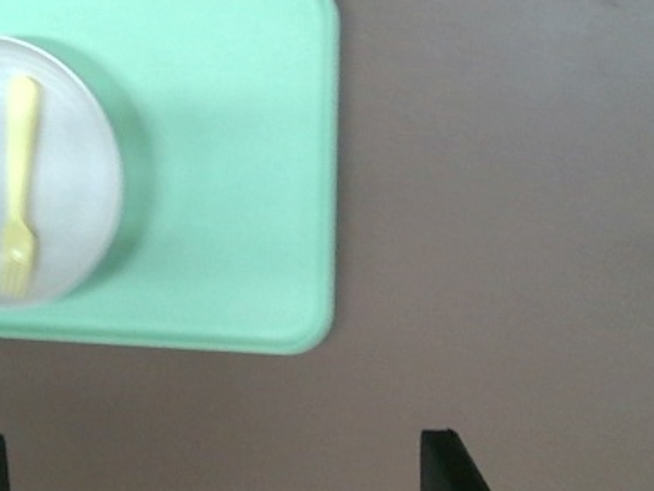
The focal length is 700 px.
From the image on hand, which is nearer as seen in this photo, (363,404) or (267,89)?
(267,89)

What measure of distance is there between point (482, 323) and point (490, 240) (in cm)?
6.0

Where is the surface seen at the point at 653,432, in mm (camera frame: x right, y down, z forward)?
(225, 128, 520)

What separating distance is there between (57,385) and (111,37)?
0.27 metres

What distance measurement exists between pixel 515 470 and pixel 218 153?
1.025 ft

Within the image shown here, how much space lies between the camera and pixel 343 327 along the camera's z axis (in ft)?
1.68

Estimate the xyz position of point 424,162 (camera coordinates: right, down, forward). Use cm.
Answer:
(6.5, -5.7, 47.9)

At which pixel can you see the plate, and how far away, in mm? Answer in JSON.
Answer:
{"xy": [82, 176], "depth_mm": 488}

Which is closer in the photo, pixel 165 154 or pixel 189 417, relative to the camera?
pixel 165 154

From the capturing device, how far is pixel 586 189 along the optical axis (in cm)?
47.8

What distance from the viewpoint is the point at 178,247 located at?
50.0cm

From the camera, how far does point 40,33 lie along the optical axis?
0.47 m

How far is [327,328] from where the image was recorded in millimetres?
511

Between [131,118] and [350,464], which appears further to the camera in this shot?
[350,464]

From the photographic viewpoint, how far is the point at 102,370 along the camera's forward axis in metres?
0.53

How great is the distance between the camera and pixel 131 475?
55.4cm

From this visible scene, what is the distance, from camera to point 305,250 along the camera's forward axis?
49.5cm

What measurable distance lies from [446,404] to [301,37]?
0.28 meters
